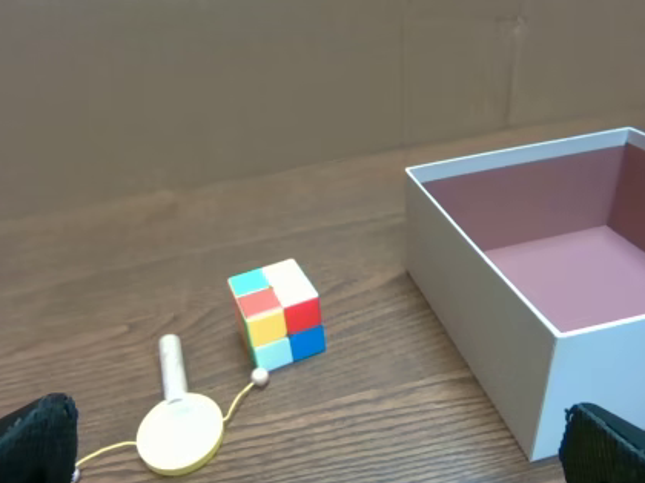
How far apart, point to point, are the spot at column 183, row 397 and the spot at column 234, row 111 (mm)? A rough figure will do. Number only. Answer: 359
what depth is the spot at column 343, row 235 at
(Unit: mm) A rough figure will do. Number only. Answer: 476
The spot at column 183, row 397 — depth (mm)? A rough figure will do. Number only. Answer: 307
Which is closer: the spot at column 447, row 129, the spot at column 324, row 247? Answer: spot at column 324, row 247
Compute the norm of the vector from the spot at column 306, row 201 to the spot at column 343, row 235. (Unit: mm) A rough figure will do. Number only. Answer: 84
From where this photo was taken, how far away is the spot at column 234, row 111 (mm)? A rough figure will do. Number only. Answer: 569
